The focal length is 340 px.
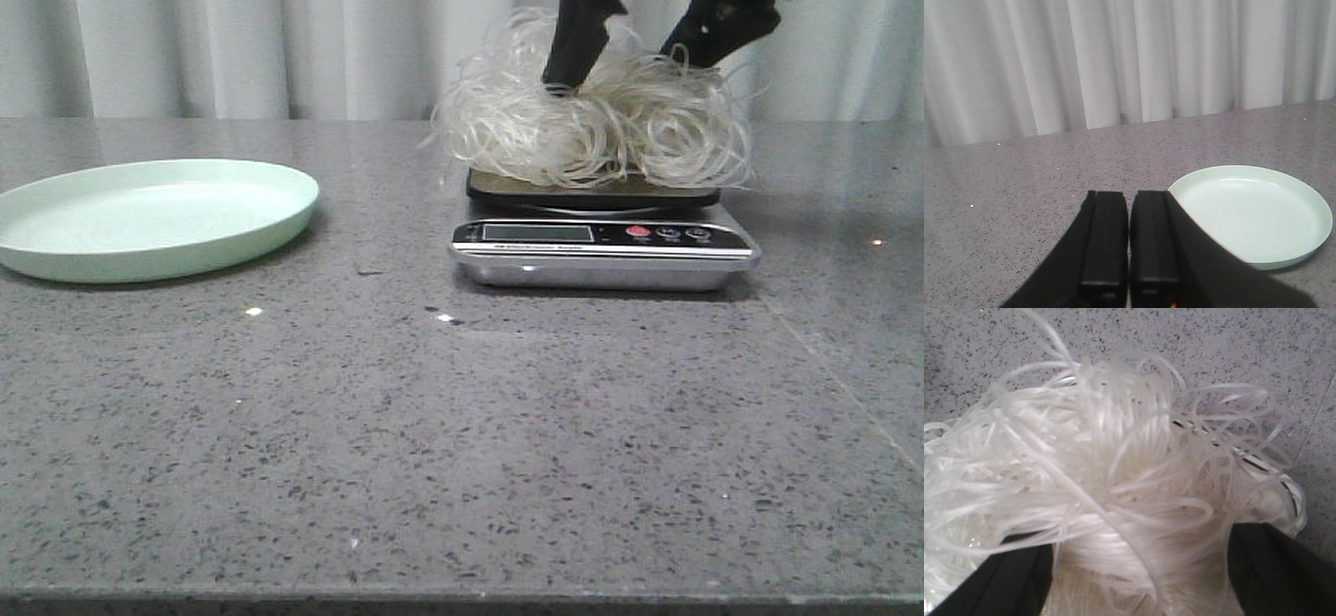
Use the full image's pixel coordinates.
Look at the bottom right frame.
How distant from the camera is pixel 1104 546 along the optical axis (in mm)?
114

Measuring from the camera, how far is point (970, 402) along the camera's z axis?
22.3 centimetres

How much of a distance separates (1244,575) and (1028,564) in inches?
2.24

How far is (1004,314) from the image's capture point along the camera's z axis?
238 mm

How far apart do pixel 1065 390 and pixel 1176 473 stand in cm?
5.4

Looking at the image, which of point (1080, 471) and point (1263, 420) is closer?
point (1080, 471)

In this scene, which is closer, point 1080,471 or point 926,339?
point 1080,471

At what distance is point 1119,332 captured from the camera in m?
0.230

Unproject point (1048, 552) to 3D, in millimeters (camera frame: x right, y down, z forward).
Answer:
(-24, 26, 100)

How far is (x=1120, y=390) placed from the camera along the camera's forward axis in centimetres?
13.4

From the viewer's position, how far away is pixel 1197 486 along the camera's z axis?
0.135 m

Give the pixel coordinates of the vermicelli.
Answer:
[1114, 502]

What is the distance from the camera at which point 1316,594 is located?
2.91 inches

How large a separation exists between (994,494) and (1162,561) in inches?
2.41

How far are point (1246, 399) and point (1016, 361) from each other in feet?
0.493

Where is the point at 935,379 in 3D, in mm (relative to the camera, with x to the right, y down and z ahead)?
(-127, -55, 228)

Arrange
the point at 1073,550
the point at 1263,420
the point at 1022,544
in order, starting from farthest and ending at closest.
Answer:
the point at 1263,420 > the point at 1073,550 > the point at 1022,544

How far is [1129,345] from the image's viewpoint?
0.228 metres
